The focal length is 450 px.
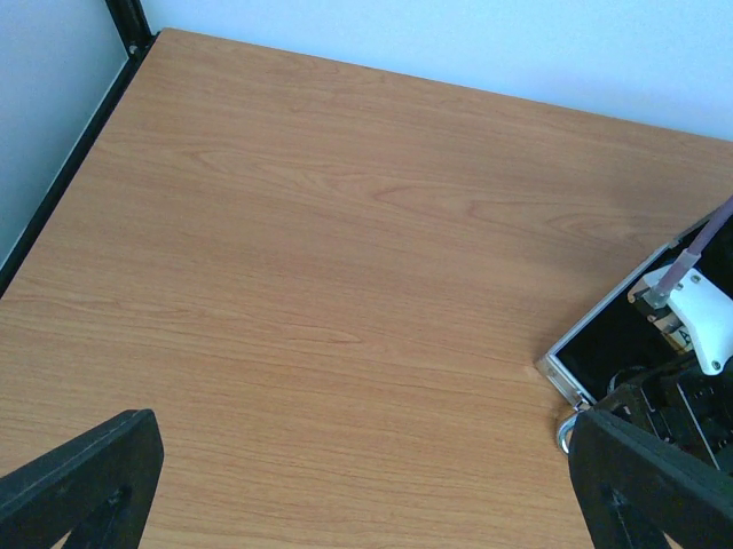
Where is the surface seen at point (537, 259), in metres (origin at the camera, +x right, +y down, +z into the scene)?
(0.188, -0.019, 0.478)

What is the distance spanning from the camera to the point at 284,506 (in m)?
0.344

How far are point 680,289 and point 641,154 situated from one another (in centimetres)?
33.7

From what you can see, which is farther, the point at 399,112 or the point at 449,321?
the point at 399,112

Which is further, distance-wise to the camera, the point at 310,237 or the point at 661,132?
the point at 661,132

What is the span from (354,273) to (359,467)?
17.8cm

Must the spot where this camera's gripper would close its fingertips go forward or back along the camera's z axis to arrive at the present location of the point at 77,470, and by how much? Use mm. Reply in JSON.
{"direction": "back", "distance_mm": 26}

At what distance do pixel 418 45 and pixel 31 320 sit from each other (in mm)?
516

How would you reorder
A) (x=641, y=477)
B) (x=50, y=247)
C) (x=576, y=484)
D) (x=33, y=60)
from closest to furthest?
1. (x=641, y=477)
2. (x=576, y=484)
3. (x=50, y=247)
4. (x=33, y=60)

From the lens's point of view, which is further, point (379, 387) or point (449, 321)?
point (449, 321)

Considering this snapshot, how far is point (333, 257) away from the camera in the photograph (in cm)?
45.0

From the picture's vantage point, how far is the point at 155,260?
0.426 metres

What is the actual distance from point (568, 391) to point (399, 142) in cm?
32.6

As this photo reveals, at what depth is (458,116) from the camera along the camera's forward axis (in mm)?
563

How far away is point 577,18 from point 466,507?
525mm

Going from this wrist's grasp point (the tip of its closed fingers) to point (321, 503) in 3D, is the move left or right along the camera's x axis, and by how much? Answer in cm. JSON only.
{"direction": "left", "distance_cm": 3.3}

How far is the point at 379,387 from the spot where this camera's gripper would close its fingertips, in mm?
307

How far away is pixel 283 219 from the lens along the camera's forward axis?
464mm

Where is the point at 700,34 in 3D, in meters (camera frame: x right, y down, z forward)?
(0.380, -0.272, 0.499)

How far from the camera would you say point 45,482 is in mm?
63

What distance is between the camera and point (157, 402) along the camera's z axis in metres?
0.368

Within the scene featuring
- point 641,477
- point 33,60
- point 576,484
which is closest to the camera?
point 641,477

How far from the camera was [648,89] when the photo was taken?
1.846ft

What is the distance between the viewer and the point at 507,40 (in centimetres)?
53.5

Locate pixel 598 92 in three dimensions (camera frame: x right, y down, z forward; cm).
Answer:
(30.7, -24.0, 57.6)

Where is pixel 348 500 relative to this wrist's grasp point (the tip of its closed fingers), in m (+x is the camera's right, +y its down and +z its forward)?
(-0.011, 0.142, 0.256)

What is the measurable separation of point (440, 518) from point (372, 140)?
398 mm
